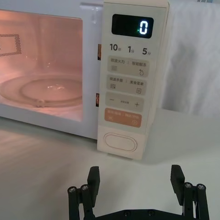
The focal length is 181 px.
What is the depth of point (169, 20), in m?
0.251
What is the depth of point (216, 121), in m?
0.516
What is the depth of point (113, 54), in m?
0.247
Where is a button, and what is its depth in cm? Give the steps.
Location: (120, 141)
Edges: (103, 138), (136, 146)
Size in the image = sqrt((136 - 103)**2 + (146 - 138)**2) = 34 px
Real size ~ 5.8 cm
Depth = focal length * real size / size in the image = 181 * 5.8 / 34 = 30.9 cm
